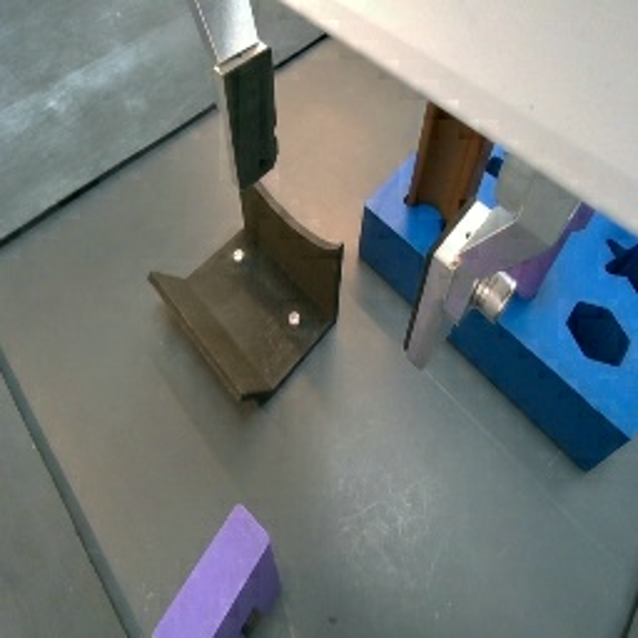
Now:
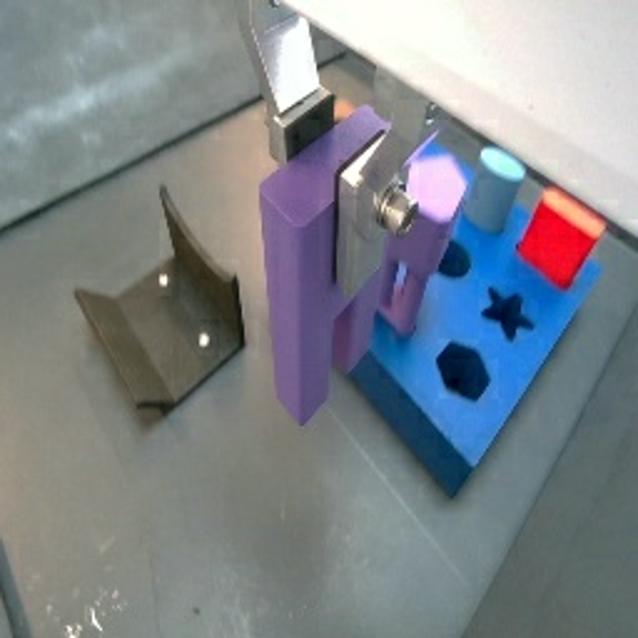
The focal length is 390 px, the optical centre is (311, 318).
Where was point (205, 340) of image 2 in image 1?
[295, 318]
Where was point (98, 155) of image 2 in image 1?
[143, 123]
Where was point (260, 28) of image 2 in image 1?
out of view
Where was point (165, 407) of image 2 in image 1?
[263, 397]
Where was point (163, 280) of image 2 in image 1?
[237, 256]
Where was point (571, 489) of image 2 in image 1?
out of view
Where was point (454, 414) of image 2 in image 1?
[599, 382]
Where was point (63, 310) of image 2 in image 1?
[129, 297]
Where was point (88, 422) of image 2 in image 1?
[177, 419]
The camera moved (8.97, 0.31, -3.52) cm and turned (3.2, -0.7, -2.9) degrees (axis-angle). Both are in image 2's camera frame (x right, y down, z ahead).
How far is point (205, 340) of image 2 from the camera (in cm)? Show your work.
Match in image 1: (295, 318)
Lens distortion: small
Corrected for the turn = (295, 318) rotated by (-3.2, 0.7, 2.9) degrees = (299, 339)
Disparity in x = 299 − 205 = 94 px
Pixels from centre = 299 − 311 = -12 px
Depth = (focal length × move right − pixels from centre × move ahead) ÷ disparity = (390 × 8.97 − (-12) × (-3.52)) ÷ 94 = (3498.3 − 42.24) ÷ 94 = 3456.06 ÷ 94 = 36.8 cm
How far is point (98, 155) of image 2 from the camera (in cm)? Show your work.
Match in image 1: (143, 123)
Lens distortion: small, but non-square pixels can throw off triangulation
Estimated depth ≈ 48.1 cm
